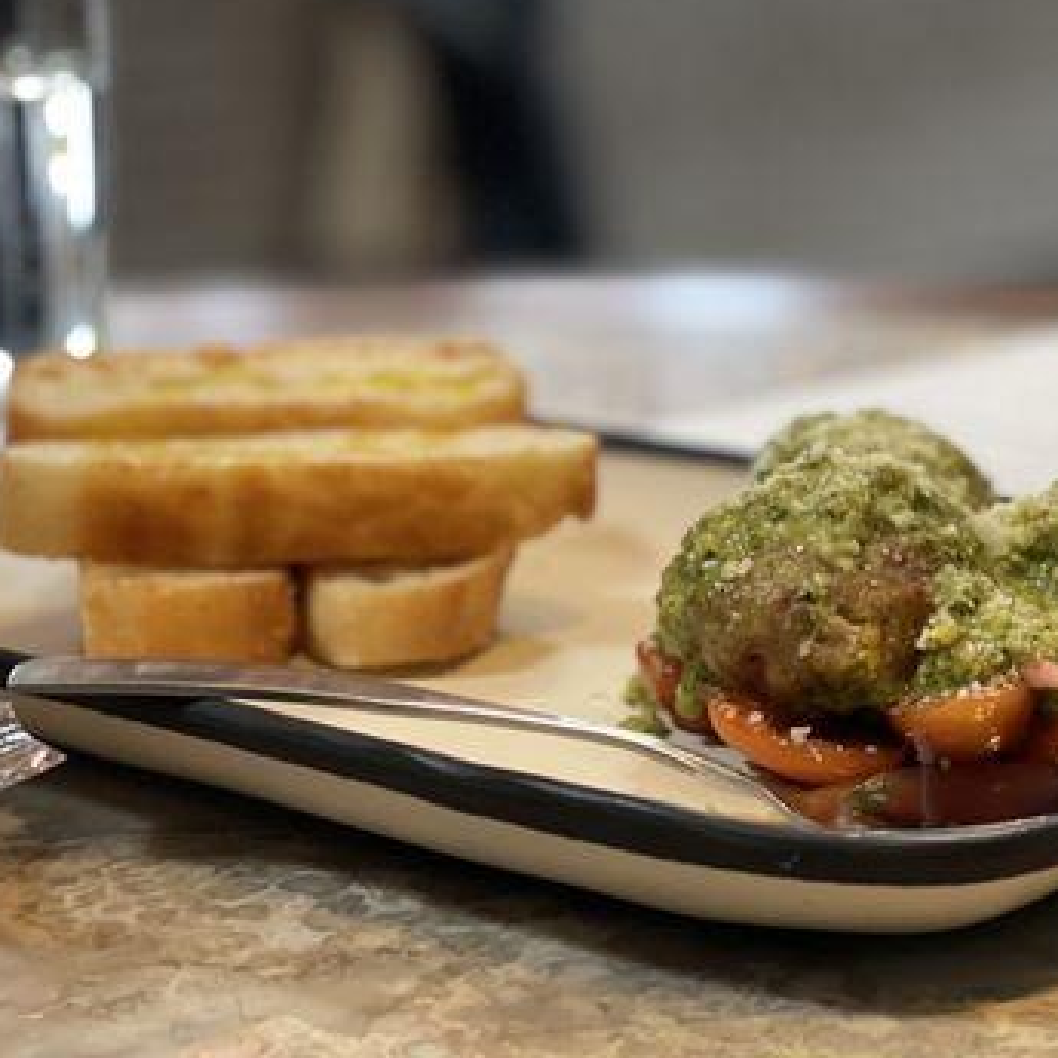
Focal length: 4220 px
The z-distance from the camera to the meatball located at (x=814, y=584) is 0.701 m.
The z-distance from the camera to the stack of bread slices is 0.810 m.
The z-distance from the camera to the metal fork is 0.731 m.
